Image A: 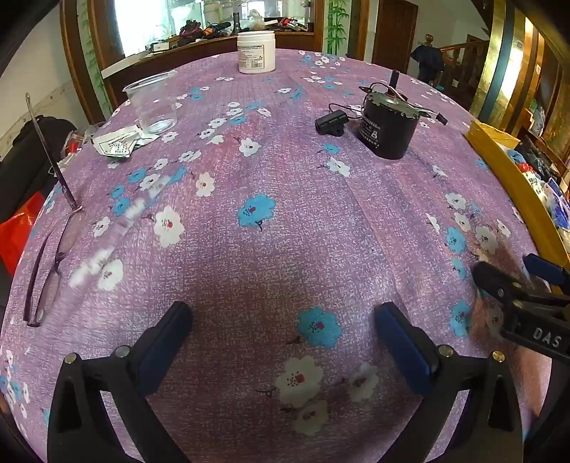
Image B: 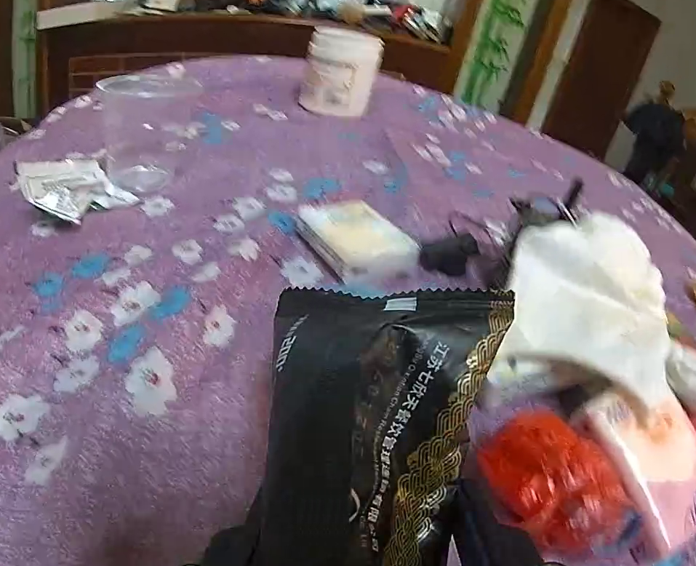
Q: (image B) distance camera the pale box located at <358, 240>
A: 25.0 centimeters
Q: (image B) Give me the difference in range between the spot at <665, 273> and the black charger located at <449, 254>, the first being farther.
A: 12.5 centimeters
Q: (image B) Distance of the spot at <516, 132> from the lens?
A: 68.5 centimeters
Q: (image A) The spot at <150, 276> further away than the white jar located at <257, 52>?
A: No
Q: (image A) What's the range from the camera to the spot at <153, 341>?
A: 7.1 centimeters
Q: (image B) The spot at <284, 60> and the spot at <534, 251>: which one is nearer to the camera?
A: The spot at <534, 251>
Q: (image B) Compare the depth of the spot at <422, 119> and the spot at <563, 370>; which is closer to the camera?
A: The spot at <563, 370>
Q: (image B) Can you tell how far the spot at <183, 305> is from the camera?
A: 20.6 centimeters
